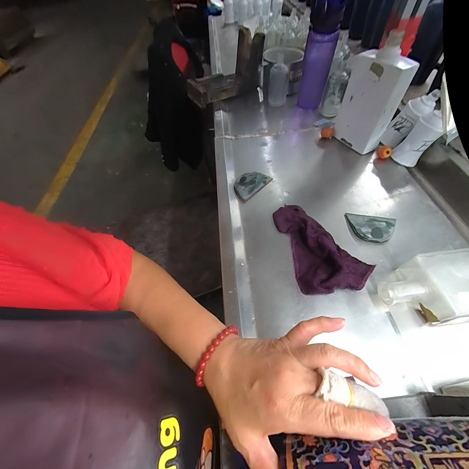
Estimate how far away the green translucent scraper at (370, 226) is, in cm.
39.3
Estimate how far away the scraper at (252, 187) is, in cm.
47.5
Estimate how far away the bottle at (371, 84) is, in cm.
47.4
